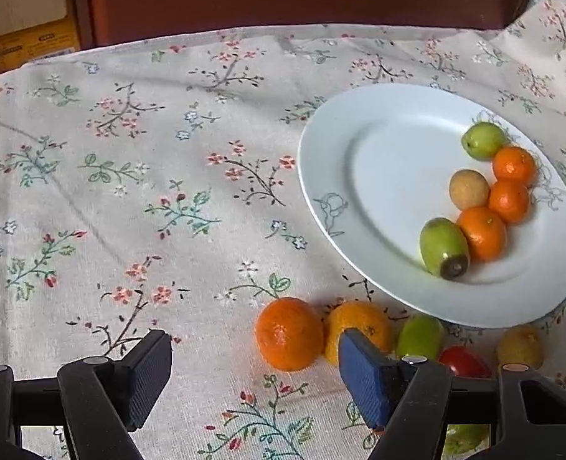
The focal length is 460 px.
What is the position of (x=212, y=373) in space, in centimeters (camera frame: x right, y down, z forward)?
(-3.3, 6.7, 20.7)

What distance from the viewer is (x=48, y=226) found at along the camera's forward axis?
24.4 cm

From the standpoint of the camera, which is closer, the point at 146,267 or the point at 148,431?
the point at 148,431

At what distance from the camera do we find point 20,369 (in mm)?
190

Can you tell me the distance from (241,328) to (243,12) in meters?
0.260

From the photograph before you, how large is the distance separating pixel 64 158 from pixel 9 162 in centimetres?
3.9

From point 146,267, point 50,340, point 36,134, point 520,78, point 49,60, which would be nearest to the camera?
point 50,340

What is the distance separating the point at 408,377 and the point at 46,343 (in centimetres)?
17.6

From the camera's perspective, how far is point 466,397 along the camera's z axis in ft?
0.293

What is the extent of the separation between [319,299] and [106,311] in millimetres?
109

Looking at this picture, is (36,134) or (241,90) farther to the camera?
(241,90)

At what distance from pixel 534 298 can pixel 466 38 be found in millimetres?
303

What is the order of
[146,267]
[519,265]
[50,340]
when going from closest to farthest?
[50,340] → [146,267] → [519,265]

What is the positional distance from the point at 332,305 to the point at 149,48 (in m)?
0.250

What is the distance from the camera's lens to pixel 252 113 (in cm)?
31.5

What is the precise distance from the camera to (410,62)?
38.8 centimetres

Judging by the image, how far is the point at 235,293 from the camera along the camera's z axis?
0.237m

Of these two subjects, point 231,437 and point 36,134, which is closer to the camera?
point 231,437

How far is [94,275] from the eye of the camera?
0.231 m

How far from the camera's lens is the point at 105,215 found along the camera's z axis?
0.837 ft

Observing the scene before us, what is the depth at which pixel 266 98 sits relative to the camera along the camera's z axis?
330mm

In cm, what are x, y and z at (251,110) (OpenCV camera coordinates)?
(-2.1, -8.4, 31.7)

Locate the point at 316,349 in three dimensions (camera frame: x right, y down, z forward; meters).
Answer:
(0.015, 0.054, 0.203)
